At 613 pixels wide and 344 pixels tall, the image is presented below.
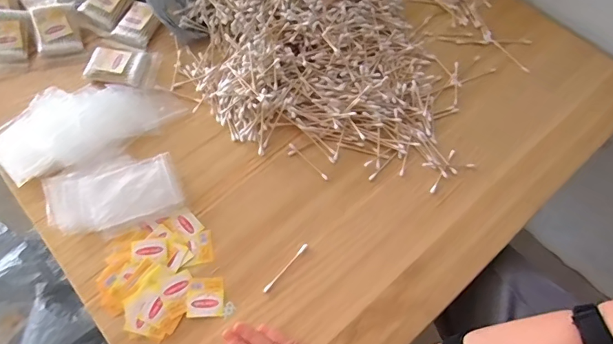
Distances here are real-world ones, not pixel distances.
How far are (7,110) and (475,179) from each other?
0.609 m

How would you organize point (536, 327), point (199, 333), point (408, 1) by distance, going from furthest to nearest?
point (408, 1), point (199, 333), point (536, 327)

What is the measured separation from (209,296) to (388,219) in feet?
0.733

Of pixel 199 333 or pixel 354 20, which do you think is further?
pixel 354 20

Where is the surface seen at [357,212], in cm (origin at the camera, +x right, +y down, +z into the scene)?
(6.2, 4.9, 51.8)

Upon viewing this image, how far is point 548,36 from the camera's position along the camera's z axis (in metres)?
0.585

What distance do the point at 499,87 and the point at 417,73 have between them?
0.112m

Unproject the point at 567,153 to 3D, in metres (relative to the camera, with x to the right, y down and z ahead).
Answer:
(0.328, -0.023, 0.540)

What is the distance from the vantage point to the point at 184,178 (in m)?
0.526

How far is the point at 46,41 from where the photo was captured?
0.588m

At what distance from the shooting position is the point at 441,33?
0.614 meters

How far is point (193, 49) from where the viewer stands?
604 millimetres

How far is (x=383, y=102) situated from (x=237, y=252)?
26.4 cm

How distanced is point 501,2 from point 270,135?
385 mm

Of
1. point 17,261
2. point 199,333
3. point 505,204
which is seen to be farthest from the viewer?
point 17,261

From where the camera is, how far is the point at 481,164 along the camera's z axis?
1.753 ft

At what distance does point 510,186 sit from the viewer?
525 mm

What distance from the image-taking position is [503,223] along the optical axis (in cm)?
50.8

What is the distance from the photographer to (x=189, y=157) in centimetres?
53.8

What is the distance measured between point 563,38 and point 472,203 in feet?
0.878

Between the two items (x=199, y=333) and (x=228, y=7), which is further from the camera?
(x=228, y=7)

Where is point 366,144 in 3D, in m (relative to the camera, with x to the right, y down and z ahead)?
(0.076, -0.035, 0.548)

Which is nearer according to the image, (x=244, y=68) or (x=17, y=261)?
(x=244, y=68)
